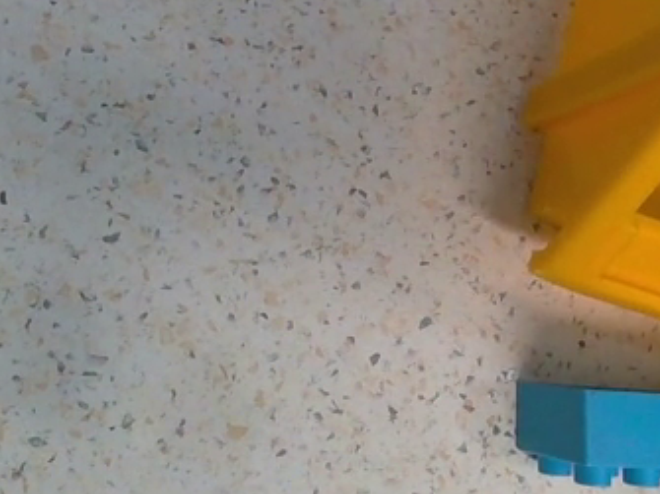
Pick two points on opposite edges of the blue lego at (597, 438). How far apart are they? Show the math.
True size ≈ 2.5 cm
Endpoints: (593, 485), (602, 389)
Size in the image = sqrt((602 - 593)^2 + (485 - 389)^2) = 96 px
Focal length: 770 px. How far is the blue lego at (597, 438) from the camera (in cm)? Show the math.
Distance from the camera = focal length * true size / size in the image = 770 * 2.5 / 96 = 20.1 cm
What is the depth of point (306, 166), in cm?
22.0
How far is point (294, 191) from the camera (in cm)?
21.7
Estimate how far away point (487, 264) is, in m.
0.232
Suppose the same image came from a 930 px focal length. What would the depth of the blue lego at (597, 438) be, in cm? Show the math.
Distance from the camera = focal length * true size / size in the image = 930 * 2.5 / 96 = 24.2 cm
